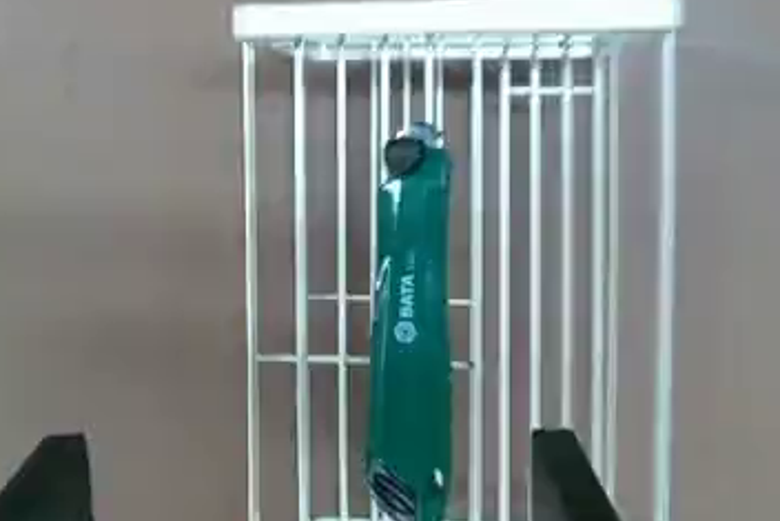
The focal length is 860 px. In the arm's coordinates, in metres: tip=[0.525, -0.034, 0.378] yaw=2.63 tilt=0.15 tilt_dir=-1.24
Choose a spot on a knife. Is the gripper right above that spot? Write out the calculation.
Knife: at (411, 327)
Where the gripper would land: (401, 266)
Error right in the image ≈ 0.003 m
Error up in the image ≈ -0.024 m
Image right, in the arm's axes = (cos(yaw), sin(yaw)) = (cos(2.63), sin(2.63)) = (-0.872, 0.490)
Image up, in the arm's axes = (-sin(yaw), cos(yaw)) = (-0.490, -0.872)
Move = error right · image right + error up · image up = 0.003 · (-0.872, 0.490) + (-0.024) · (-0.490, -0.872) = (0.009, 0.022) m
Goal = tip + move = (0.525, -0.034) + (0.009, 0.022) = (0.534, -0.012) m
Length of the move = √(0.009² + 0.022²) = 0.024 m
Lined up (within 0.02 m)? 0.024 ≥ 0.02, so no
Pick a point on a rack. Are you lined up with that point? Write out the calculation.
Rack: at (455, 16)
Where the gripper would land: (401, 266)
Error right in the image ≈ 0.023 m
Error up in the image ≈ 0.100 m
Image right, in the arm's axes = (cos(yaw), sin(yaw)) = (cos(2.63), sin(2.63)) = (-0.872, 0.490)
Image up, in the arm's axes = (-sin(yaw), cos(yaw)) = (-0.490, -0.872)
Move = error right · image right + error up · image up = 0.023 · (-0.872, 0.490) + 0.100 · (-0.490, -0.872) = (-0.069, -0.076) m
Goal = tip + move = (0.525, -0.034) + (-0.069, -0.076) = (0.456, -0.110) m
Length of the move = √((-0.069)² + (-0.076)²) = 0.103 m
Lined up (within 0.02 m)? 0.103 ≥ 0.02, so no
